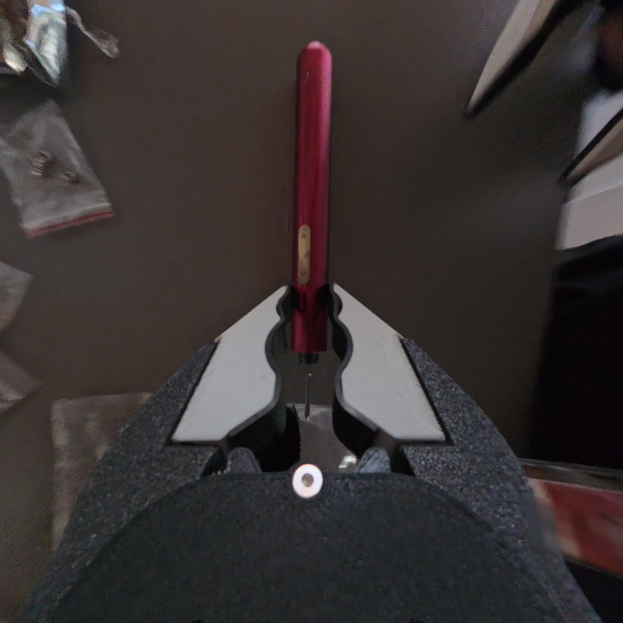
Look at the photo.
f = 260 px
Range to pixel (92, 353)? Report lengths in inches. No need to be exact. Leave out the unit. 6
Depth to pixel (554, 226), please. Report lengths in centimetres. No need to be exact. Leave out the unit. 18
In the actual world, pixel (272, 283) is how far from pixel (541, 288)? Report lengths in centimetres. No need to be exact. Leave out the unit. 19
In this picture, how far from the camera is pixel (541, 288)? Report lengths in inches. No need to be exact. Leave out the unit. 7
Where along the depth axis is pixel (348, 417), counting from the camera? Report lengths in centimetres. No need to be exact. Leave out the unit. 7
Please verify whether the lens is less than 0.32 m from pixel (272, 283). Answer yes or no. Yes
